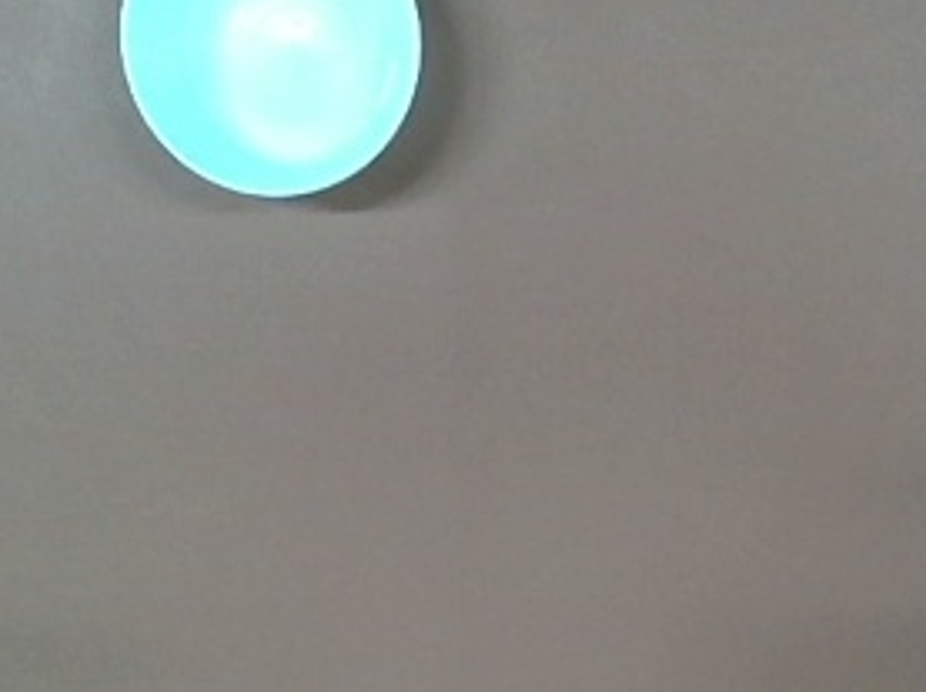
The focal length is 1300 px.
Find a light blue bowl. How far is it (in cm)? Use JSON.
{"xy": [272, 41], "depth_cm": 54.3}
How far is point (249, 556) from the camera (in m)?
0.606
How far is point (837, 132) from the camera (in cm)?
55.6
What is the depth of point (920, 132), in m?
0.555
